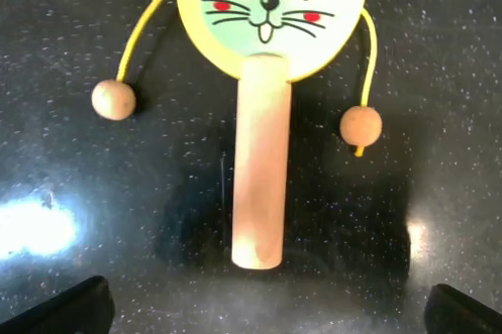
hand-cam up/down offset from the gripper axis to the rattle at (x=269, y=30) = Up 69 mm.
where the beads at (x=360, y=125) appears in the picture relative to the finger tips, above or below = Above.
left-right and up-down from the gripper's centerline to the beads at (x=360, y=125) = Right 24 mm and up 46 mm.
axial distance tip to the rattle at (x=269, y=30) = 14 mm.
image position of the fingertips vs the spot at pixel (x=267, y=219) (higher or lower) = Lower.
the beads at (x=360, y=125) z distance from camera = 88 mm.
